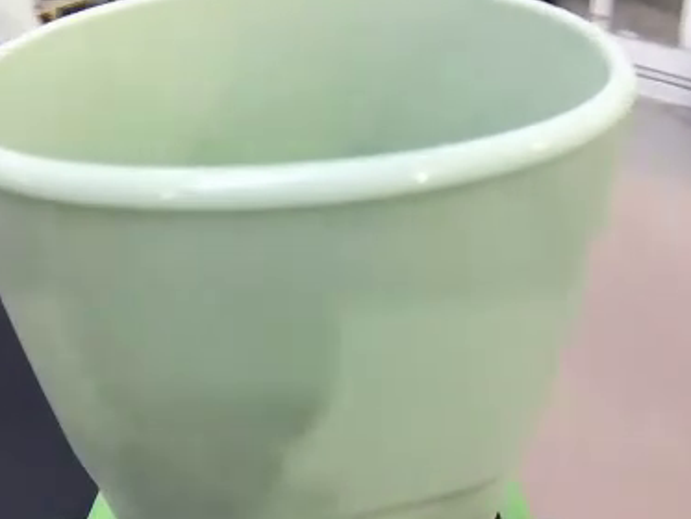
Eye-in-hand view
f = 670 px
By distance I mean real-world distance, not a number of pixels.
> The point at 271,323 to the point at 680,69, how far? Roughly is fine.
Around 4.05 m, point to point.
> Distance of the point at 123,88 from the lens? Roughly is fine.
Roughly 0.10 m from the viewpoint.
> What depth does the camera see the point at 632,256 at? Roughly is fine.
Maybe 0.52 m.
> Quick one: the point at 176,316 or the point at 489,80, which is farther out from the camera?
The point at 489,80.
